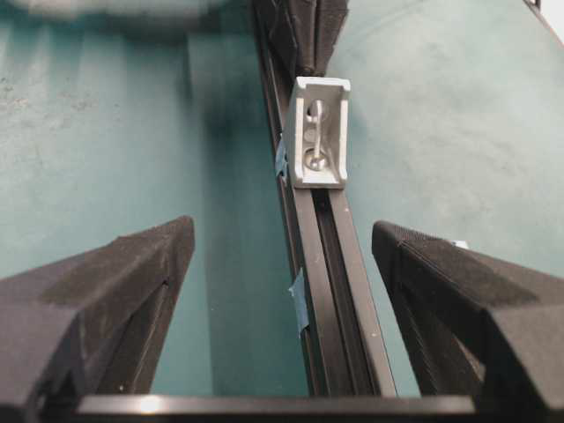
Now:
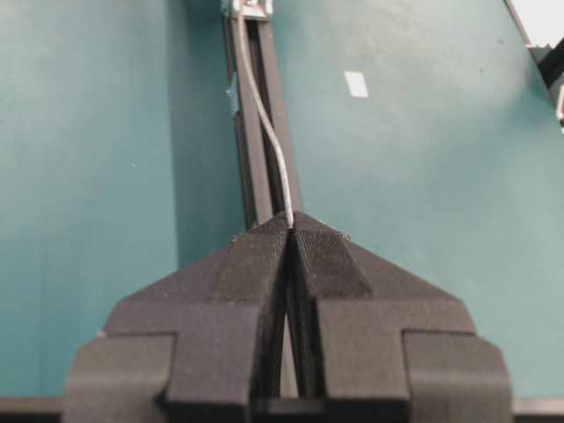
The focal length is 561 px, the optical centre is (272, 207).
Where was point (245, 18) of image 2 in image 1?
[310, 186]
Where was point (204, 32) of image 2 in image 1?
[253, 197]
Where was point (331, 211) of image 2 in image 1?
out of view
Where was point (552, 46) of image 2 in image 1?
out of view
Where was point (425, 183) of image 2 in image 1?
out of view
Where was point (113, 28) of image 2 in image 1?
[134, 199]
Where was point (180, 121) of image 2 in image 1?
[221, 331]
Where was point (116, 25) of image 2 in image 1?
[138, 194]
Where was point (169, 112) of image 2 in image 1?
[206, 318]
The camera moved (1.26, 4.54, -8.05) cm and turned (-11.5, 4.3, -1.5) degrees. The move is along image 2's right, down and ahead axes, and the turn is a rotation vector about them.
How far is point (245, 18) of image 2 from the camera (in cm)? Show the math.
Same point in image 1: (310, 186)
Lens distortion: small
Corrected for the turn = (310, 186) rotated by (11.5, -4.3, 1.5) degrees = (270, 71)
Shift in y = 71 - 18 = 53 px
Pixels from centre = 71 - 207 = -136 px
Depth = (focal length × move down - pixels from centre × move ahead) / shift = (561 × 4.54 - (-136) × (-8.05)) / 53 = (2546.94 - 1094.8) / 53 = 1452.14 / 53 = 27.4 cm
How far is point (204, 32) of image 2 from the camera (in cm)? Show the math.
Same point in image 1: (253, 197)
Lens distortion: small
Corrected for the turn = (253, 197) rotated by (11.5, -4.3, 1.5) degrees = (211, 81)
Shift in y = 81 - 32 = 49 px
Pixels from centre = 81 - 207 = -126 px
Depth = (focal length × move down - pixels from centre × move ahead) / shift = (561 × 4.54 - (-126) × (-8.05)) / 49 = (2546.94 - 1014.3) / 49 = 1532.64 / 49 = 31.3 cm
